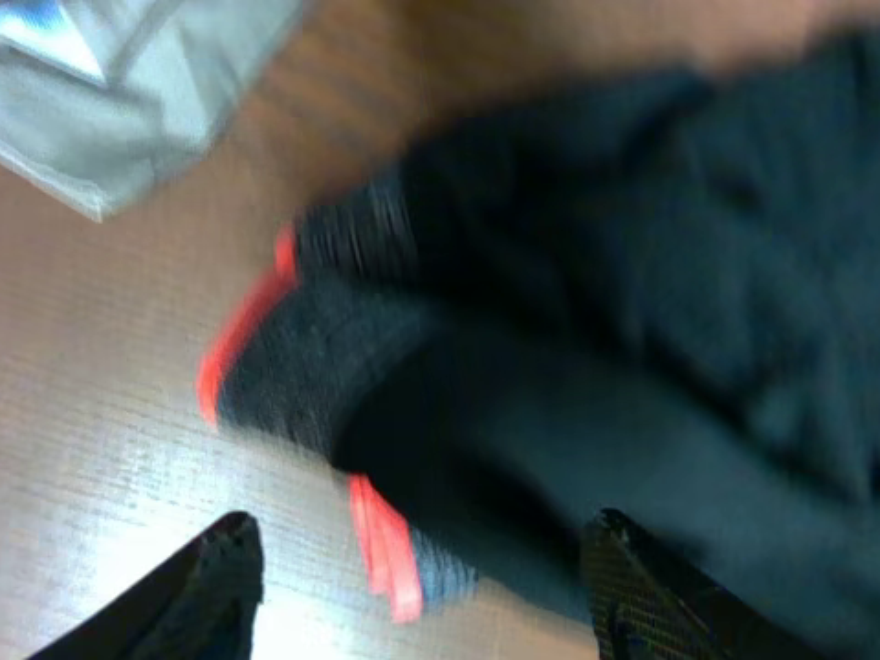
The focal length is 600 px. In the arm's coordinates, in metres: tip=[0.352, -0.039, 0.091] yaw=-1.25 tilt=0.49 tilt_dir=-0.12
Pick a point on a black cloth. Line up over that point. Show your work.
Black cloth: pixel (710, 363)
Where the gripper would land: (381, 480)
Offset right in the picture ~ 0.104 m
Offset up in the picture ~ 0.023 m
Picture right, in the arm's axes = (cos(yaw), sin(yaw)) = (cos(-1.25), sin(-1.25)) = (0.315, -0.949)
Picture up, in the arm's axes = (-sin(yaw), cos(yaw)) = (0.949, 0.315)
Move = offset right * picture right + offset up * picture up = 0.104 * (0.315, -0.949) + 0.023 * (0.949, 0.315) = (0.055, -0.091) m
New position = tip + move = (0.352, -0.039) + (0.055, -0.091) = (0.407, -0.130) m
Distance to move = sqrt(0.055**2 + (-0.091)**2) = 0.106 m
Lined up before moving (within 0.02 m)? 0.106 >= 0.02, so no
